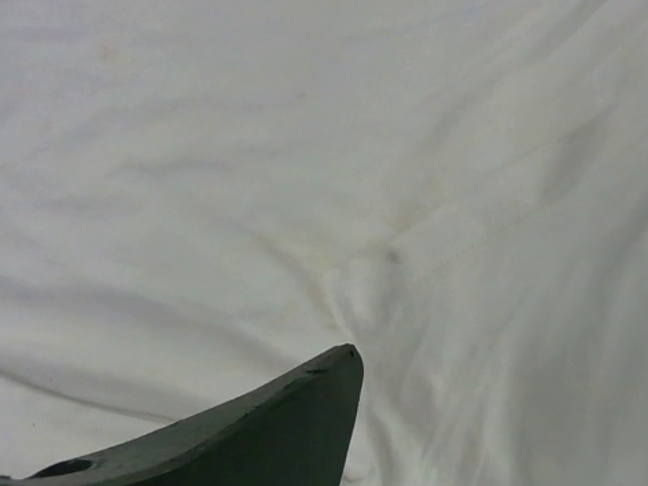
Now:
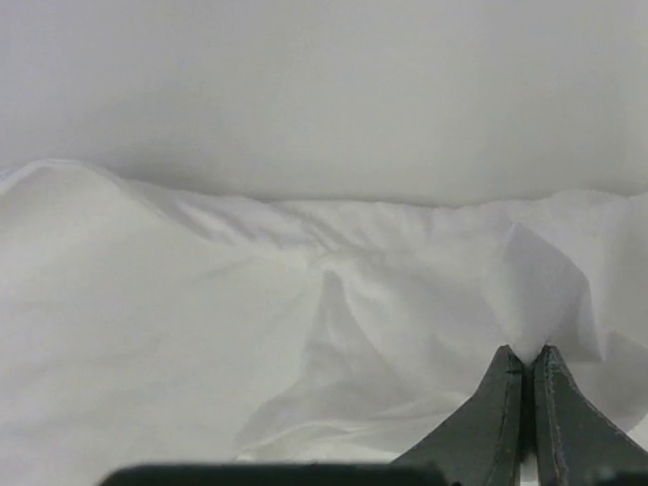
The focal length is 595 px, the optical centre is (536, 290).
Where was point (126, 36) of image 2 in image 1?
out of view
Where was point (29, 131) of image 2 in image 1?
out of view
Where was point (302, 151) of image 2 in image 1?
out of view
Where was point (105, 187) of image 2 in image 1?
out of view
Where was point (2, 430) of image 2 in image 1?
[92, 104]
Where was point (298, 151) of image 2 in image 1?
out of view
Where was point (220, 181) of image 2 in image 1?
out of view
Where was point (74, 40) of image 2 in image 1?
out of view
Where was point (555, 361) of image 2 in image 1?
on the gripper
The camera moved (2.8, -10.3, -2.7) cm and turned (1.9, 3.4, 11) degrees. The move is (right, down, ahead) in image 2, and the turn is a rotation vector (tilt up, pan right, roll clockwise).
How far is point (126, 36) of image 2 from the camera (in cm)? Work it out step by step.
Same point in image 1: out of view, so can't triangulate
Depth by eye ≈ 30.8 cm
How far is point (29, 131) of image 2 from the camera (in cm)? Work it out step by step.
Same point in image 1: out of view, so can't triangulate
Depth by eye ≈ 30.7 cm
